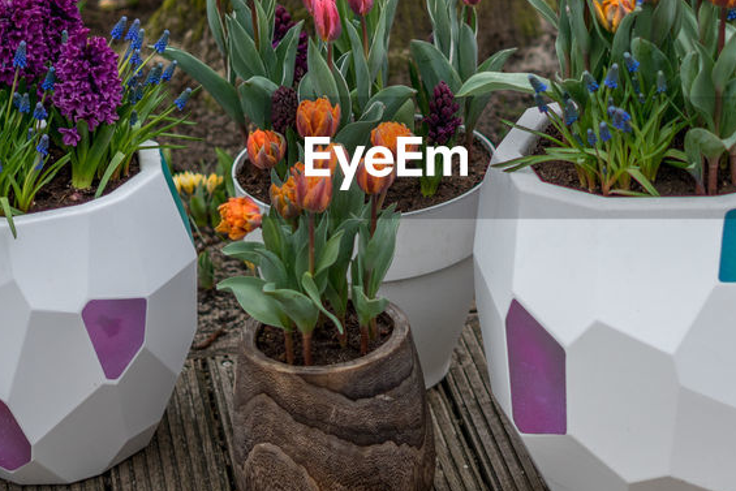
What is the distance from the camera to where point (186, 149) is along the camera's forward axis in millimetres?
3563

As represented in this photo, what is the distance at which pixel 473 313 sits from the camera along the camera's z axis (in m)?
2.97

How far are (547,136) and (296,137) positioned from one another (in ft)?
1.51

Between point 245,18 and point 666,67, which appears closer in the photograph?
point 666,67

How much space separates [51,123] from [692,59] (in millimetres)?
1013

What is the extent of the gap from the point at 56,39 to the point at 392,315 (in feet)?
2.23

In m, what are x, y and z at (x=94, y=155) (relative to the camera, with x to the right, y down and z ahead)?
(-0.43, -0.14, 2.43)

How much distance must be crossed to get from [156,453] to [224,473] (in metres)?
0.14

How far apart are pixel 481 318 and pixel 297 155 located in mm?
435

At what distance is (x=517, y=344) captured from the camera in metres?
2.21

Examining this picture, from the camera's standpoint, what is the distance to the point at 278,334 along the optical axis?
2381 mm

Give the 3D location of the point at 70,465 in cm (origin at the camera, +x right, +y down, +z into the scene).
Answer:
(-48, 36, 254)

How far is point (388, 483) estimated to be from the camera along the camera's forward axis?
7.63 ft

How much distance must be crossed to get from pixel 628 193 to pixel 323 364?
20.9 inches

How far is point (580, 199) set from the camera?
2.12 m

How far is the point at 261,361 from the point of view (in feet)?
7.46

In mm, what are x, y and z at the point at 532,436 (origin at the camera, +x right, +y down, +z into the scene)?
(246, 287, 2254)

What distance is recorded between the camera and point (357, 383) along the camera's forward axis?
7.33ft

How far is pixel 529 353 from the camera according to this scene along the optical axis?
2.20 m
